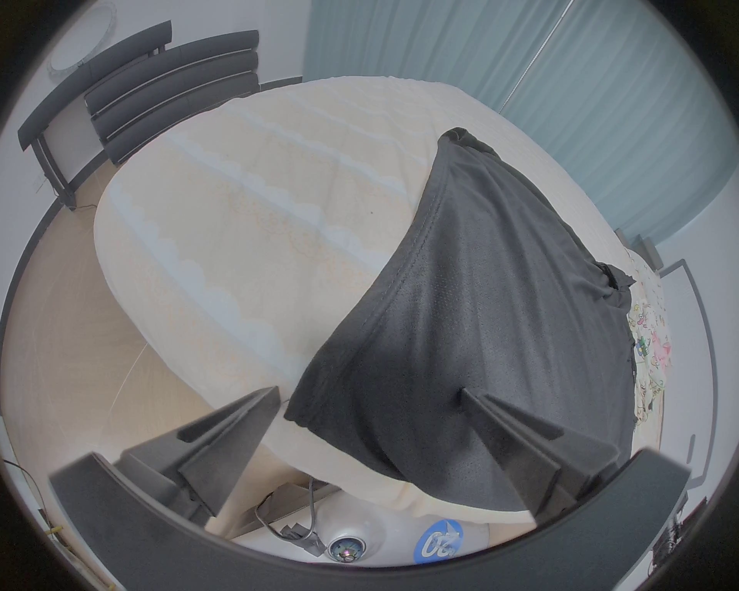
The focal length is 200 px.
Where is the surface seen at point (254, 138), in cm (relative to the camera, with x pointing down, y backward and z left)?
(-14.4, -13.9, 10.5)

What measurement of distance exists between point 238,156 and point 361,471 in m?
0.236

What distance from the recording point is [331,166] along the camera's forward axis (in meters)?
0.147

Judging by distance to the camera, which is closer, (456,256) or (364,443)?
(364,443)

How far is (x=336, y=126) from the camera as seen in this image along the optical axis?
0.181 m

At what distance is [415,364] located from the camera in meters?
0.102

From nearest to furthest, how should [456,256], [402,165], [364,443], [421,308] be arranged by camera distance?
[364,443], [421,308], [456,256], [402,165]

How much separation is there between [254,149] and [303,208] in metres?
0.089

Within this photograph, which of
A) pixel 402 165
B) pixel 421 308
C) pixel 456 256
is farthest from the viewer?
pixel 402 165

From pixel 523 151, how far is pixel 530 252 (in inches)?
20.83

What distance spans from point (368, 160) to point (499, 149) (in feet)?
1.180

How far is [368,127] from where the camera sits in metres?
0.197

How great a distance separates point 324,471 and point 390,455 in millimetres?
37

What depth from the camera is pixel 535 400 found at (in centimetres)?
10.8

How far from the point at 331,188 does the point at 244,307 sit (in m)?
0.103

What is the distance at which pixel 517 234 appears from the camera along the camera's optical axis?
0.173 metres

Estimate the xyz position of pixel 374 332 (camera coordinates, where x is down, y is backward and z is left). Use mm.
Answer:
(19, -103, -3)

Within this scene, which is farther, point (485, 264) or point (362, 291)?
point (485, 264)

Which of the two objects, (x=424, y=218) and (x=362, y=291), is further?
(x=424, y=218)

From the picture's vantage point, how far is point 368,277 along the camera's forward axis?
116 mm

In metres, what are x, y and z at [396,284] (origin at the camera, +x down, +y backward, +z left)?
(-0.006, -0.117, -0.016)

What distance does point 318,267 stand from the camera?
0.362ft

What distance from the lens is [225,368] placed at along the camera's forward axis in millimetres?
83
